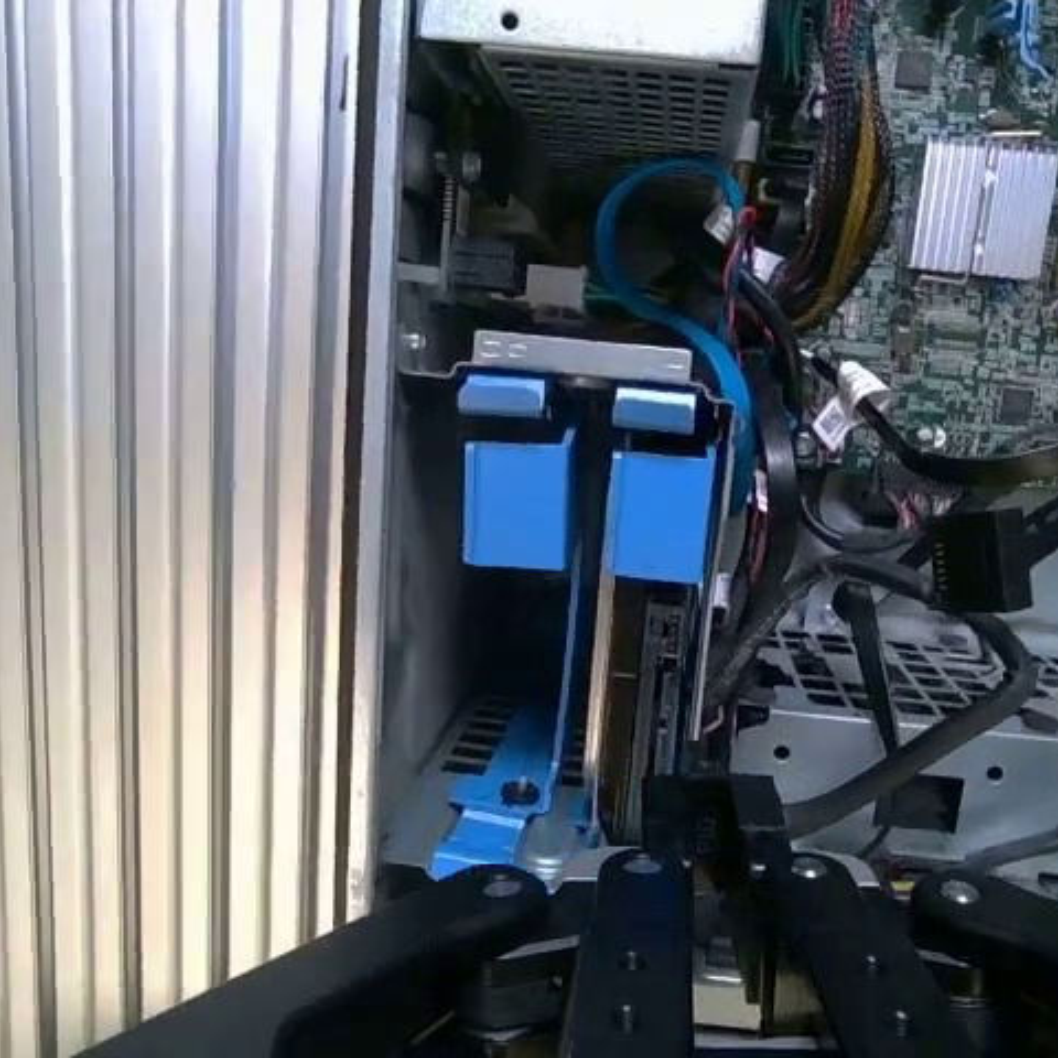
(1) need width of the connector at [977, 545]
Solution: Just about 13 millimetres.
(2) Where along the depth axis is the connector at [977, 545], counting from the camera?
Solution: Close to 118 millimetres.
